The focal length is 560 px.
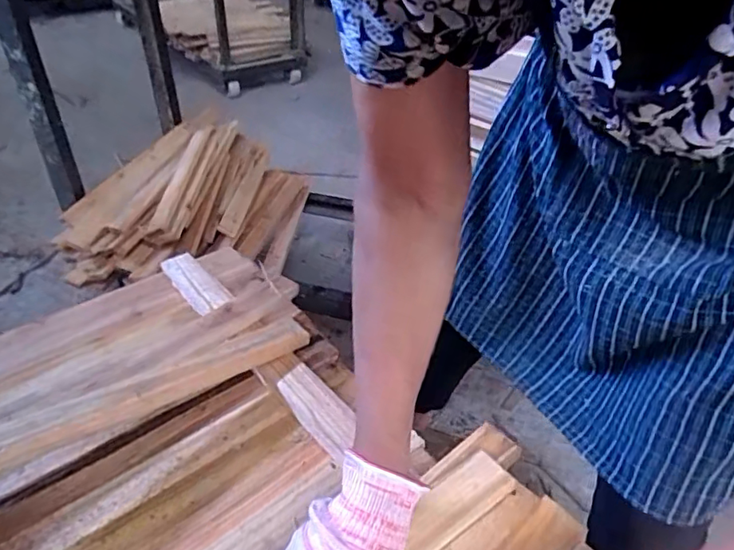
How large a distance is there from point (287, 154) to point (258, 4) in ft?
2.364

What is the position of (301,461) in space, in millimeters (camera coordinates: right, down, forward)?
(-67, 192, 570)

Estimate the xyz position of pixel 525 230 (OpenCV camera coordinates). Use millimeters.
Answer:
(180, -50, 632)

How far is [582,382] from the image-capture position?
2.107ft

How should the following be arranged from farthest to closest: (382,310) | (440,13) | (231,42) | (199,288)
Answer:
1. (231,42)
2. (199,288)
3. (382,310)
4. (440,13)

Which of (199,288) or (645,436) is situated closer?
(645,436)

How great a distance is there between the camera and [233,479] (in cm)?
55.3

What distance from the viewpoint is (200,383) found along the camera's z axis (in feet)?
1.926

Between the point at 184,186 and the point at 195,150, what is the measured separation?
0.565ft

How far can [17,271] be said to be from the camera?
1492 mm

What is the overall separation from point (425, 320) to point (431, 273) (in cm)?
3.6

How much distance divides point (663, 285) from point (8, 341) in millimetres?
736

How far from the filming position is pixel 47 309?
4.531ft

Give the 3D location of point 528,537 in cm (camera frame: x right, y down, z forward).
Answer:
(13.1, 21.3, 45.0)

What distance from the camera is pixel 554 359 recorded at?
674mm

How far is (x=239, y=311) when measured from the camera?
68.8 cm

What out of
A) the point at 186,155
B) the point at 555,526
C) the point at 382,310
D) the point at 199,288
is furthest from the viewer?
the point at 186,155

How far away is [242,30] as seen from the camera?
8.082ft

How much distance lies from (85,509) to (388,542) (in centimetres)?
31.2

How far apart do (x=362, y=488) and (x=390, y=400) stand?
0.067m

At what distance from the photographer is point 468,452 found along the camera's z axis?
1.660ft

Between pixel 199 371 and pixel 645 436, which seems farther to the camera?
pixel 199 371
